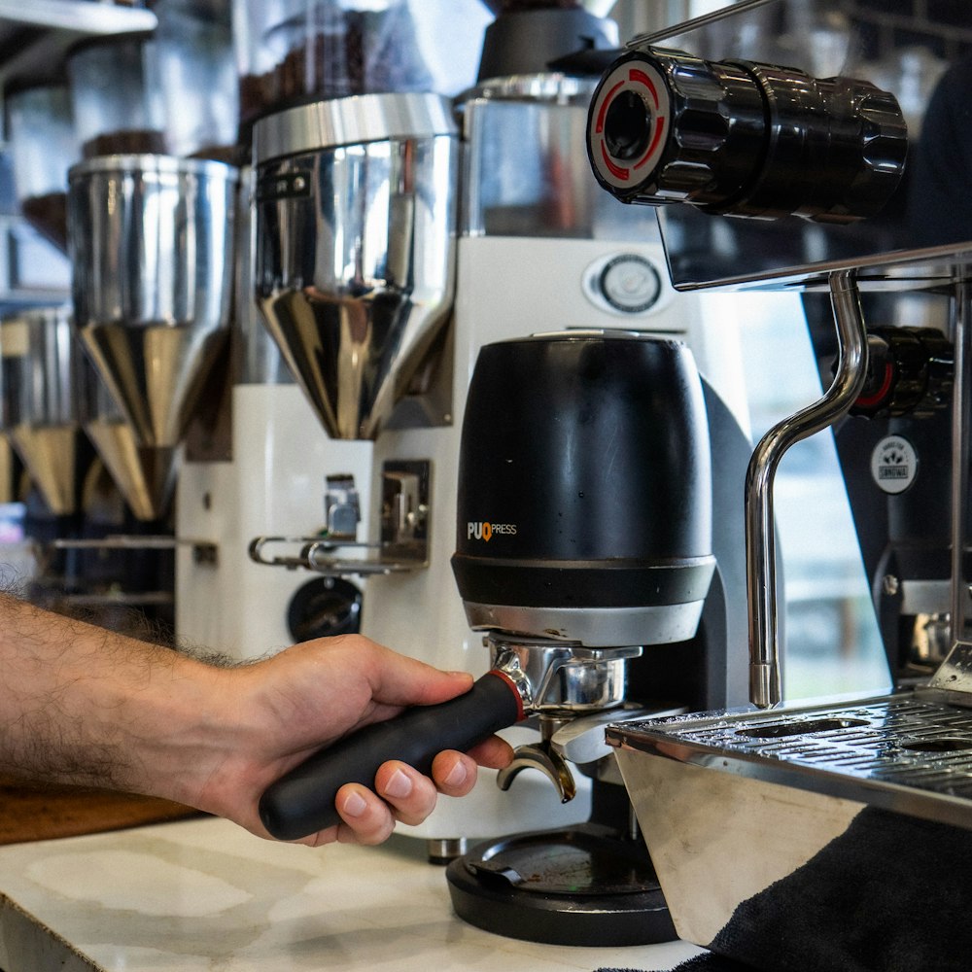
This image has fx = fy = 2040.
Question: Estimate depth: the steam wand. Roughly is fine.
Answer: 35 inches

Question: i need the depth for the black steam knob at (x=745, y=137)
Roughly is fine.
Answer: 33 inches

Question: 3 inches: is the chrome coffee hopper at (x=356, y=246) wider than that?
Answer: yes

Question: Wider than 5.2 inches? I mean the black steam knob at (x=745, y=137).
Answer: no

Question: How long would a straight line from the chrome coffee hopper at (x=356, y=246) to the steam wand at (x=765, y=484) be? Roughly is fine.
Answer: 15 inches

